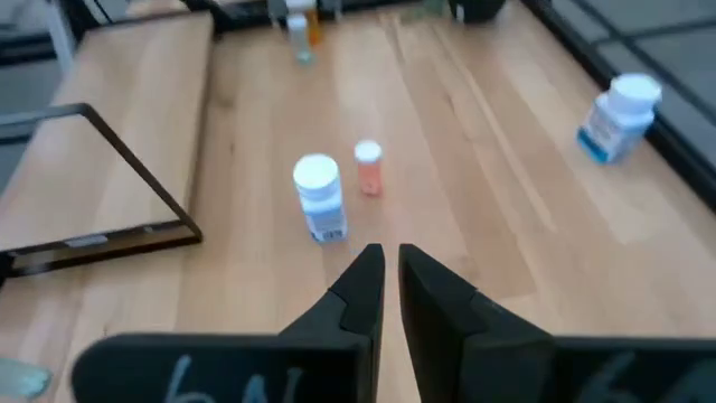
**The blue-labelled white bottle at (620,119) — how much sideways and how much up or down to line up?**
right: 9.8 inches and up: 0.2 inches

**do i go right to grab the white cap at (634,88)?**
yes

**Could you estimate how far the small pinkish-orange bottle at (369,152) is from the fingertips of the gripper?**
~9.8 inches

